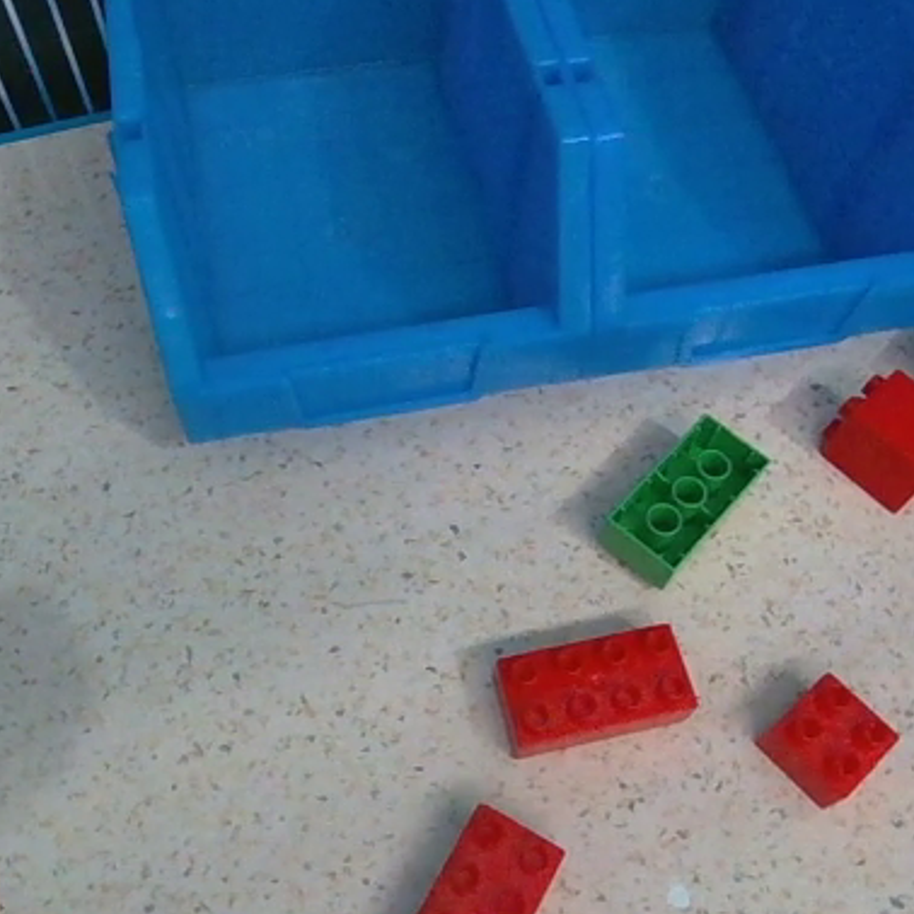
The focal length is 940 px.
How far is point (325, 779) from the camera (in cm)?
32.4
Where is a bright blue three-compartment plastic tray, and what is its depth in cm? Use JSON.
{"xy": [421, 182], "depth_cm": 44.5}
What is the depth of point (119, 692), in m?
0.335
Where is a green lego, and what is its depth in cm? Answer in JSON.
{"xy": [685, 496], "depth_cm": 36.2}
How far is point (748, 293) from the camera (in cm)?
35.7
